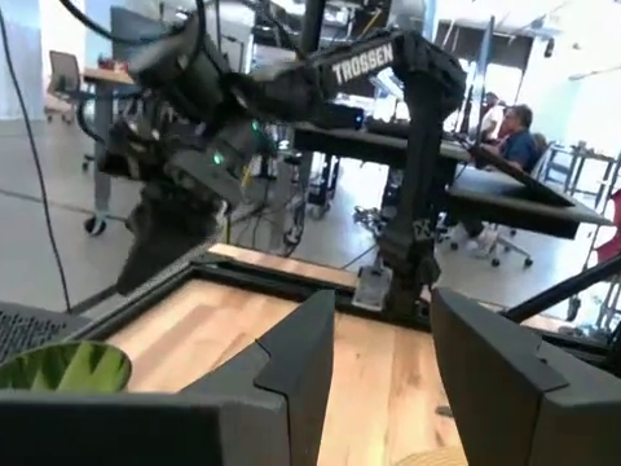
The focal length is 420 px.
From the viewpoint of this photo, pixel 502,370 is 66mm away.
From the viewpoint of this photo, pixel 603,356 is 644mm away.
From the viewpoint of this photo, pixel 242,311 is 663mm away.
